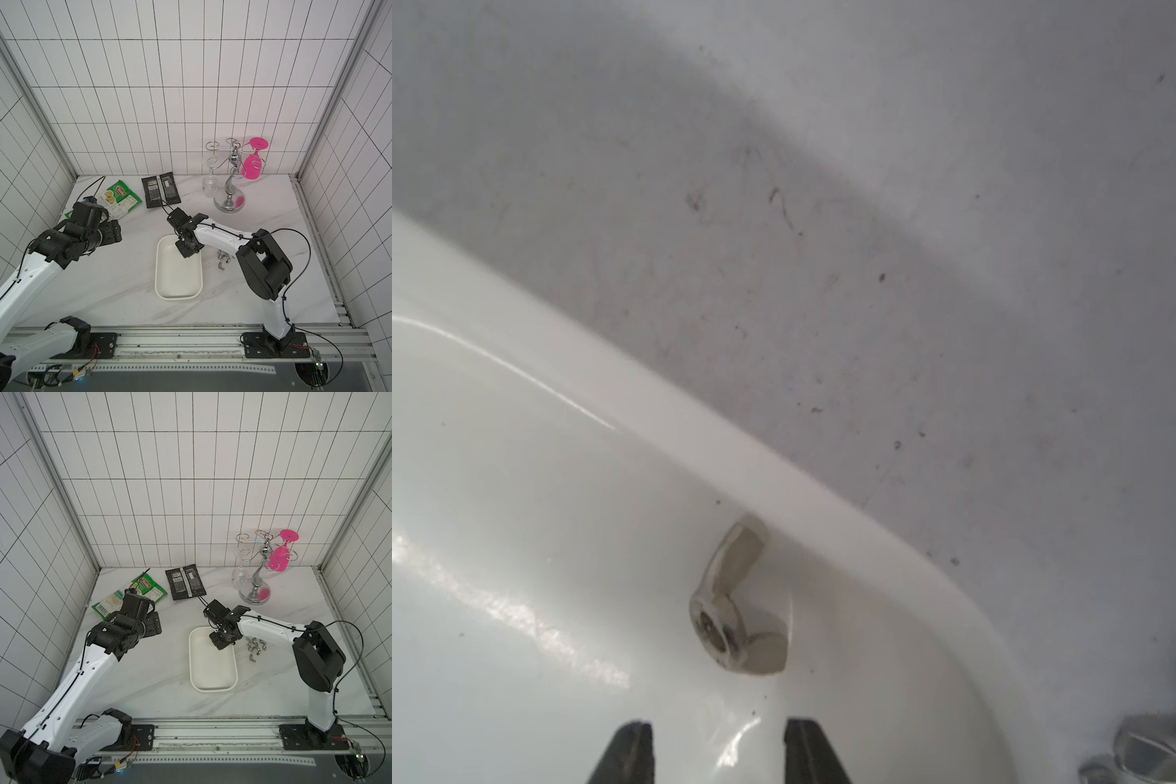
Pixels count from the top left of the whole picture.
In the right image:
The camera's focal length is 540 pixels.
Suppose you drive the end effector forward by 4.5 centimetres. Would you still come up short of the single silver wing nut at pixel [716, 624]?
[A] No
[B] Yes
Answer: A
